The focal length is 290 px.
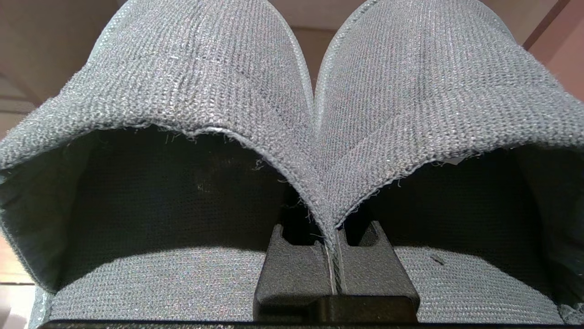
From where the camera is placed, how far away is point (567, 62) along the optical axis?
0.505 meters

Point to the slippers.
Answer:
[292,91]
